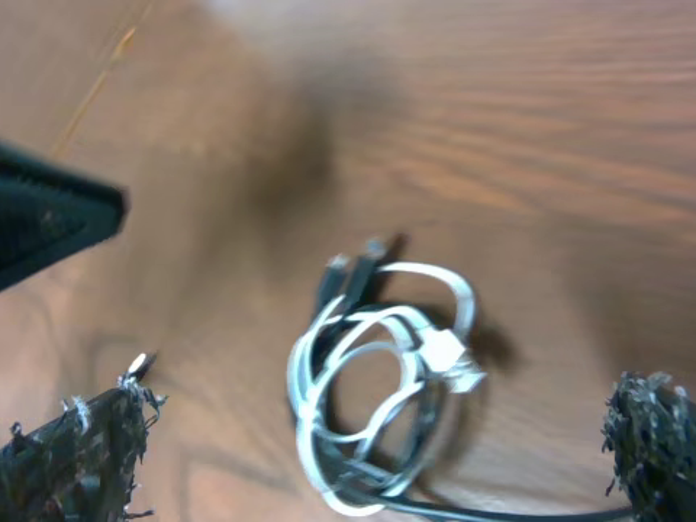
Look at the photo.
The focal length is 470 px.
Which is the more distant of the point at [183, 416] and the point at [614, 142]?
The point at [183, 416] sits farther back.
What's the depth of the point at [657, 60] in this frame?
The point at [657, 60] sits about 22.1 cm away.
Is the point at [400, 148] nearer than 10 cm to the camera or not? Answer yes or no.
no
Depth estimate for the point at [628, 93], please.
That's 22.3 cm.
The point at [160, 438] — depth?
It's roughly 33.6 cm from the lens.
